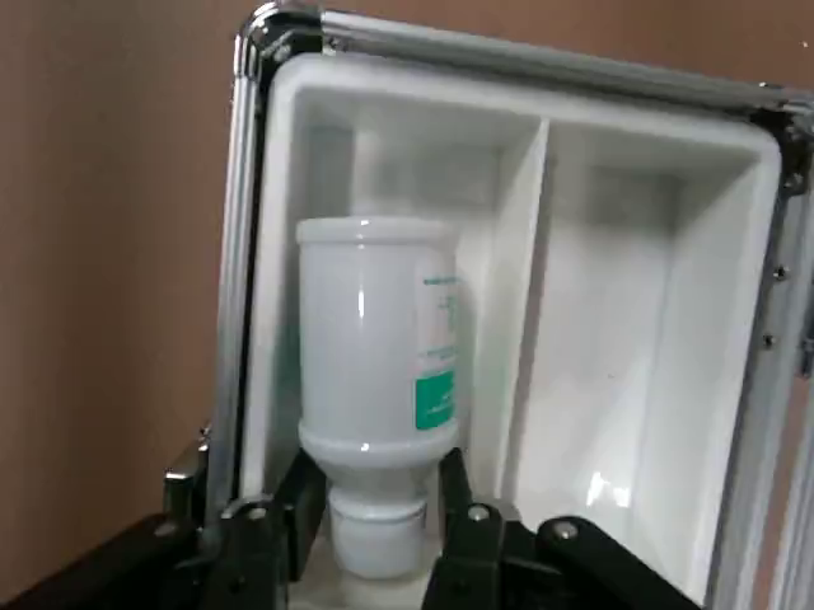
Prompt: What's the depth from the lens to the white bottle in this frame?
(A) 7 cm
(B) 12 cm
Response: B

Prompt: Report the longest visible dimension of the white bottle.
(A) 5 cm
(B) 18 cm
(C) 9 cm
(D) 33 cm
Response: C

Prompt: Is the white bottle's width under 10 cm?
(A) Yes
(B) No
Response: A

